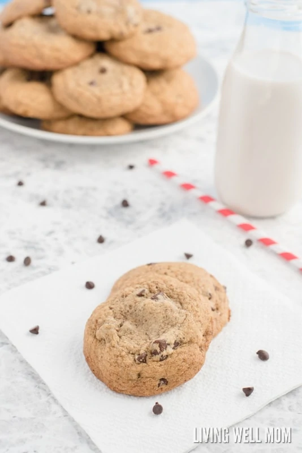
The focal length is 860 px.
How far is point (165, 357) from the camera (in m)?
0.47
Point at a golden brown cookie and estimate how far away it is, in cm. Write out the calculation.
Pixel: (148, 337)
Edges: (90, 368), (207, 305)
Apparent size = √((207 - 90)² + (368 - 305)²) = 133 px
Physical size ≈ 7.3 cm
Depth = focal length · physical size / apparent size = 860 · 7.3 / 133 = 47.2 cm
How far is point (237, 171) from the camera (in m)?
0.60
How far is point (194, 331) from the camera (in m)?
0.47
